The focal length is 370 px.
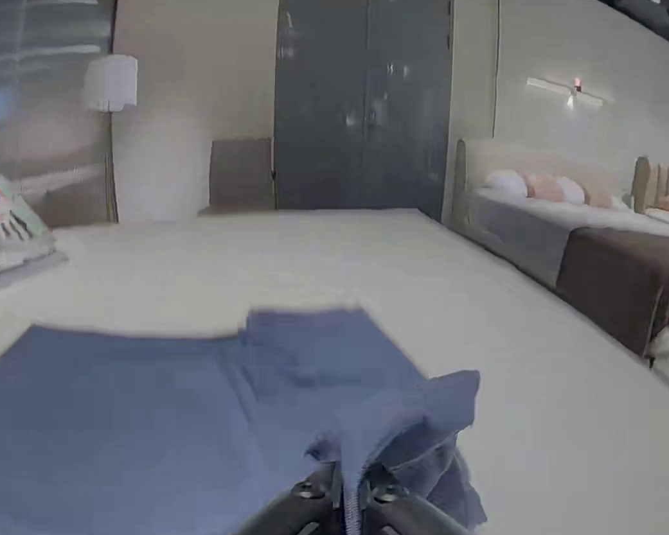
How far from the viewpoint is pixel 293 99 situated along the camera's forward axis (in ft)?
8.94

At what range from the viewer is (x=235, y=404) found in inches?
13.78

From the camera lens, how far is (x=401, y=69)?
2730 mm

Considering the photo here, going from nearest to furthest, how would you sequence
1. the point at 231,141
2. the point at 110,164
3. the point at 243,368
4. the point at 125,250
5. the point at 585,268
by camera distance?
the point at 243,368 → the point at 125,250 → the point at 585,268 → the point at 231,141 → the point at 110,164

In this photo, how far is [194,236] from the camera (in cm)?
108.1

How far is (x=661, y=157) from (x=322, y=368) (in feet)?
16.41

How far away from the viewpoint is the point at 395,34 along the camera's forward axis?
262.6 centimetres

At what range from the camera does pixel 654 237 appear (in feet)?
4.94

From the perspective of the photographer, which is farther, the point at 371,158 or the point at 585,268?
the point at 371,158

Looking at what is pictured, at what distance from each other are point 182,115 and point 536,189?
9.224 feet

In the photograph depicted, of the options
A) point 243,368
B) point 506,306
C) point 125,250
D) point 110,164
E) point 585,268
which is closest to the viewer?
point 243,368

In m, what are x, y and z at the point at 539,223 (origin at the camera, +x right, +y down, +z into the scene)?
(1.193, -0.286, 1.922)

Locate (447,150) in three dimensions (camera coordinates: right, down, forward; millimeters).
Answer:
(959, -1031, 2984)

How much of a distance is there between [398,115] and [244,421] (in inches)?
116.46

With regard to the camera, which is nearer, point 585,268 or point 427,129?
point 585,268

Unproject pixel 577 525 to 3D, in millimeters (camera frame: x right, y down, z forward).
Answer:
(192, 201, 196)

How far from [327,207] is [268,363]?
2.70m

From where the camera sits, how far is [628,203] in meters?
3.19

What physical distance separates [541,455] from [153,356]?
1.519 ft

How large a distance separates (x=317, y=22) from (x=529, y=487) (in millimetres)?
3174

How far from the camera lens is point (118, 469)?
233 millimetres

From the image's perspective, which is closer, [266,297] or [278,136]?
[266,297]

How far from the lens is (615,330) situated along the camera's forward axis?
1.25 meters
